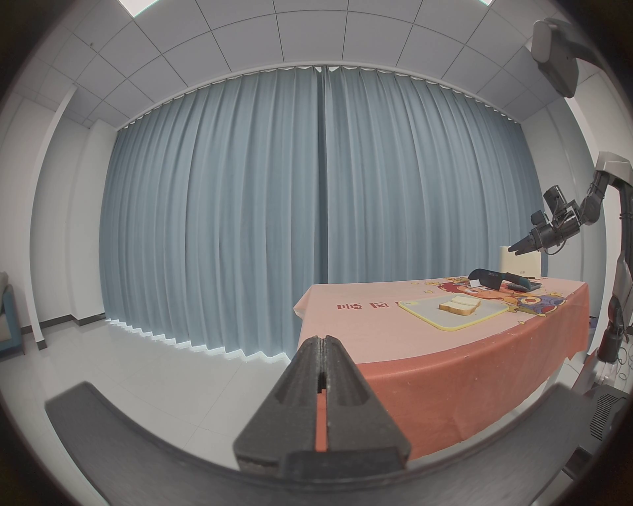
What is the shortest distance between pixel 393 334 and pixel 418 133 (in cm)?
176.5

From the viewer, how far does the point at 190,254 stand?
1292 millimetres

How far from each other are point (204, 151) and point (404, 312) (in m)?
1.870

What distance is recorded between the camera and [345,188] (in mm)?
1258

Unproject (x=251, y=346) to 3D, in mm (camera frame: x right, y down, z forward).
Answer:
(-585, 834, 1340)

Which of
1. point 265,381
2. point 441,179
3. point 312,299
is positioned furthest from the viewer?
point 441,179

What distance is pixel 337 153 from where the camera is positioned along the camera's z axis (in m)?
1.247

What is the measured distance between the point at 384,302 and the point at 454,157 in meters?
1.725

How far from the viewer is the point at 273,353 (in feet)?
4.323

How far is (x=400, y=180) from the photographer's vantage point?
1.250 metres

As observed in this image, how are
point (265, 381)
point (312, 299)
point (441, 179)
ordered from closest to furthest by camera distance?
point (312, 299) → point (265, 381) → point (441, 179)

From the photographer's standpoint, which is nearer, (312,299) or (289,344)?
(312,299)

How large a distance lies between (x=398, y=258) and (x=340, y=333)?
1.146m

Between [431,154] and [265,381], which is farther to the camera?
[431,154]

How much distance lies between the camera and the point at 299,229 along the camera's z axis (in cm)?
126.0

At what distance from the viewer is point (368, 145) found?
125.6cm

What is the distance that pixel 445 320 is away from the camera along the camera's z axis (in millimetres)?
294

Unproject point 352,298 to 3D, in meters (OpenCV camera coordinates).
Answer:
(0.111, 0.147, 0.519)

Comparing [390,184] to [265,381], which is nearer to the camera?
[265,381]

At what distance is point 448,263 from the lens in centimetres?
124.9

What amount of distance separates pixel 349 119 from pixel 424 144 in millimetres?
718

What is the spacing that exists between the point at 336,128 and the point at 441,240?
130.5cm

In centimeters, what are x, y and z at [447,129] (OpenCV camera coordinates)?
(131.6, -124.9, 123.8)
